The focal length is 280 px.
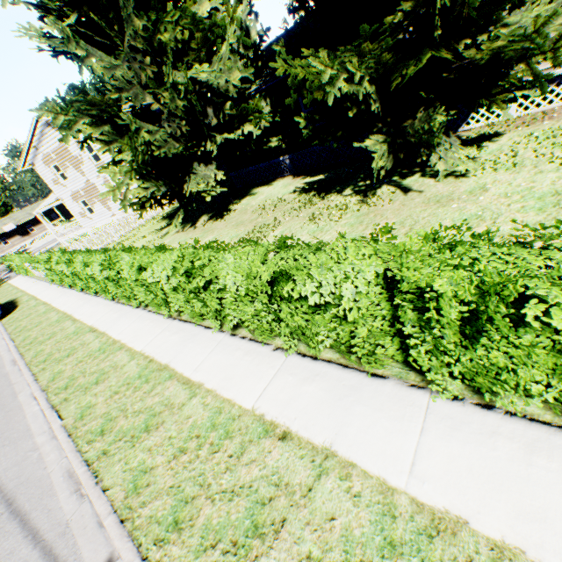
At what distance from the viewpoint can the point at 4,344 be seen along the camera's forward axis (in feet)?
39.0

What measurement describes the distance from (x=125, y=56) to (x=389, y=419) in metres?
14.2

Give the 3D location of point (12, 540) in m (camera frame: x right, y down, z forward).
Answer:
(-3.97, 3.84, 4.16)

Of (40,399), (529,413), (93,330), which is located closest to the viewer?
(529,413)

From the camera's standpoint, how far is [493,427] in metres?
2.90

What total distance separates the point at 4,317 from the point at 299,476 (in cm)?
1958

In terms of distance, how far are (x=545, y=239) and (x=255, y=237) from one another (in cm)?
868

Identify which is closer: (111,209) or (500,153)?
(500,153)

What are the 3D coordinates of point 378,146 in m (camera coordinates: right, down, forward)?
(2.65, -3.67, 7.66)

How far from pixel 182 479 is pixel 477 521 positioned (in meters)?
3.35

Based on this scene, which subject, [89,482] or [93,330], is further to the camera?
[93,330]

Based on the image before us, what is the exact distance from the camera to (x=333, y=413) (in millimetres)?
3693

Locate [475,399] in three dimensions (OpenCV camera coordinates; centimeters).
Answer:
(219, 134, 316)

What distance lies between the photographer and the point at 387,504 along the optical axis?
273 centimetres

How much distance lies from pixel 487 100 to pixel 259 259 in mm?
7148

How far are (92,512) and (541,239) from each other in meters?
6.42

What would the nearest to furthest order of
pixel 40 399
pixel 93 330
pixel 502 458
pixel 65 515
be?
pixel 502 458 → pixel 65 515 → pixel 40 399 → pixel 93 330

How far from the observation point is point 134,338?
7531 millimetres

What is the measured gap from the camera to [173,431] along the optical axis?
447 centimetres

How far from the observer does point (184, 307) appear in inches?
256

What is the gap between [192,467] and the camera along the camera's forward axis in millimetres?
3844

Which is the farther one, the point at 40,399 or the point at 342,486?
the point at 40,399

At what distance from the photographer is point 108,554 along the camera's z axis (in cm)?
348
